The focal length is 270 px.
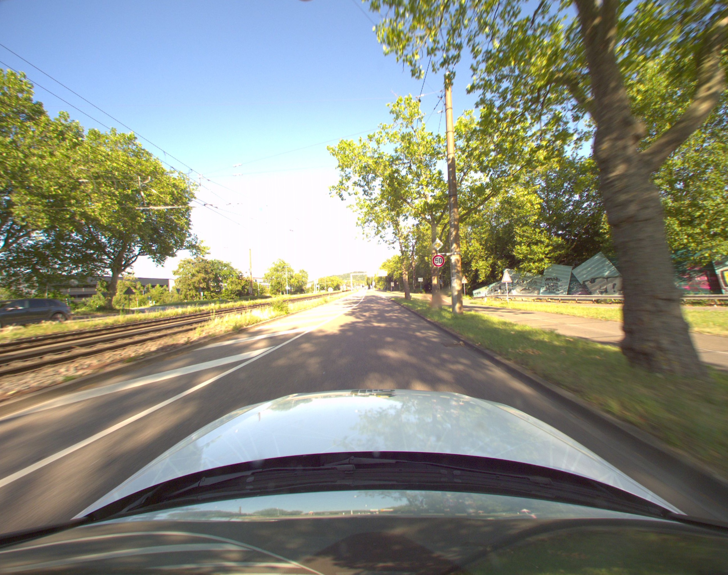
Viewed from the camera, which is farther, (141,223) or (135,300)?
(135,300)

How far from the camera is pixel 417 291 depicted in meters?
59.3

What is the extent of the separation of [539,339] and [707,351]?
3.12 m

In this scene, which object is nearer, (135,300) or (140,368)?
(140,368)

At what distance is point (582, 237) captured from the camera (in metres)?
28.2

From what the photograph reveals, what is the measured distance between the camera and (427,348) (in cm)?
680

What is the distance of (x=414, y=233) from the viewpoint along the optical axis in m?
26.6

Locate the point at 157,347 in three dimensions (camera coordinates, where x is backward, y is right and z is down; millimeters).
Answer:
(-7365, -5713, 1641)

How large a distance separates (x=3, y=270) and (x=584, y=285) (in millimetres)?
50387

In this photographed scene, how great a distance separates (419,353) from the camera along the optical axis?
20.6 feet

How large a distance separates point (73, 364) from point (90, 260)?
115 ft

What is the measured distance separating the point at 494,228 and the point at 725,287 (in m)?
20.1

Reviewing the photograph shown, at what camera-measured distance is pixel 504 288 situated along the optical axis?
33.0m

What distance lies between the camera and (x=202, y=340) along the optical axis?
7.73m

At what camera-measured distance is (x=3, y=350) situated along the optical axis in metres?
8.45

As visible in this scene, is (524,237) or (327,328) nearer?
(327,328)

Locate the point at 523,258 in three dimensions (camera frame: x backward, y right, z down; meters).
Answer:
(-35.08, 19.88, -3.53)

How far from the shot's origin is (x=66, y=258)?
27.5 metres

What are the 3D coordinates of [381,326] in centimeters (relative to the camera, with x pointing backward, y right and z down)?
(-1086, 48, 160)

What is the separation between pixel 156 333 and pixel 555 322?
1603cm

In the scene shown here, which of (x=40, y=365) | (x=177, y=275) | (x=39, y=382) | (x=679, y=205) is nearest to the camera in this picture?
(x=39, y=382)

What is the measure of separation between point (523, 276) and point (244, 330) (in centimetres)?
2969

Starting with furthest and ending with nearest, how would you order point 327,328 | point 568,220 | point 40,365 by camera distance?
1. point 568,220
2. point 327,328
3. point 40,365
